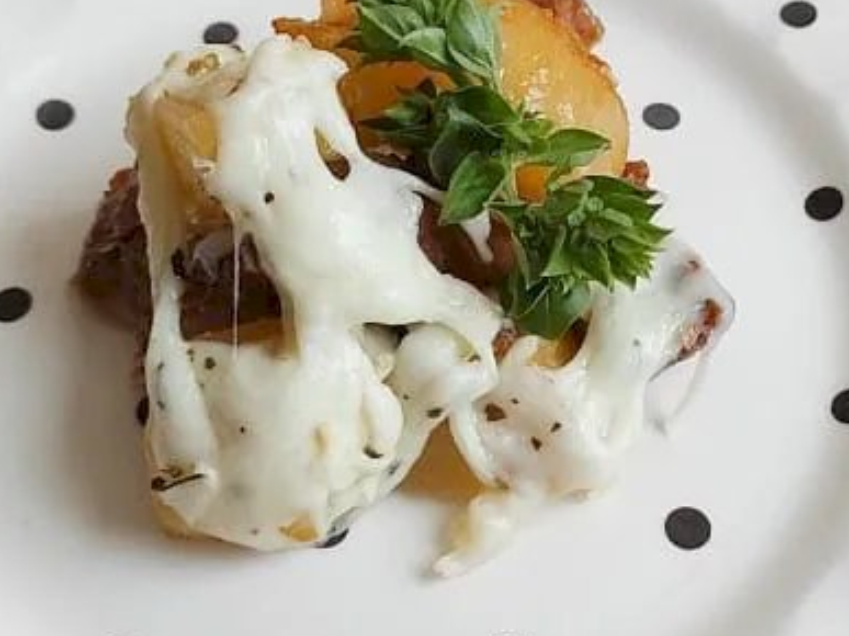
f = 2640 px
The distance separating the food portion on plate seen at column 391, row 264 and the point at column 841, row 132 is roughly 12.0 cm.
Measured from the camera, the food portion on plate seen at column 391, row 264 is 46.8 cm away.
A straight line from the melted cheese seen at column 365, row 332 to the green herb garnish seen at column 501, row 143 would be 4.1 cm long.
